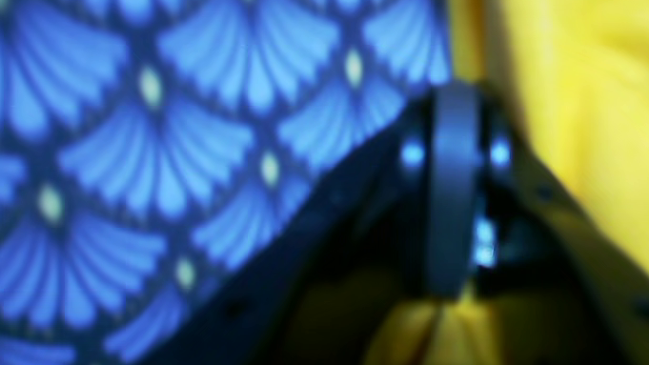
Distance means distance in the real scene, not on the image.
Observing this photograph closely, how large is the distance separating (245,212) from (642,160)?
0.09 m

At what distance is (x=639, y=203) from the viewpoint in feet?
0.38

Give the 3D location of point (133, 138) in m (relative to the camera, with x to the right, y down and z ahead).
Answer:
(-0.034, -0.008, 0.105)

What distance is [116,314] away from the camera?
0.379 ft

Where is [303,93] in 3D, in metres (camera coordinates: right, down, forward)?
(-0.004, -0.018, 0.108)

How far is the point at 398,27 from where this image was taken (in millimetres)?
107

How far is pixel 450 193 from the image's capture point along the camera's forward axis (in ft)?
0.32

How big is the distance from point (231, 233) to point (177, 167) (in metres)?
0.02

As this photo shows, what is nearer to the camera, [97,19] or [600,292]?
[600,292]

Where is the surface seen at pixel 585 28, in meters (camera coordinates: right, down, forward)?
(0.061, -0.036, 0.110)

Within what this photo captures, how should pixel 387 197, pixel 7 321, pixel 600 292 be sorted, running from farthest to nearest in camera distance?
pixel 7 321 > pixel 387 197 > pixel 600 292

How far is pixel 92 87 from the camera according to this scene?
10.2cm

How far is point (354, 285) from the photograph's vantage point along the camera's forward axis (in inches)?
3.32

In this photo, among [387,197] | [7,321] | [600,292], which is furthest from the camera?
[7,321]

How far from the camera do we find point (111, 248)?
0.11 meters

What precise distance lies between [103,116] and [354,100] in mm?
46

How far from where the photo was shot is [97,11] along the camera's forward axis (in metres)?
0.10

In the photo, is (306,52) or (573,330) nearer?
(573,330)

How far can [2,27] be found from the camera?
0.10 m

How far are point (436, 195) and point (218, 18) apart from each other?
5.3 cm

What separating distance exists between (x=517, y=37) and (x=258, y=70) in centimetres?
5.4

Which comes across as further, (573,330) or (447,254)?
(447,254)

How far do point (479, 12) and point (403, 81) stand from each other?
2.3 cm
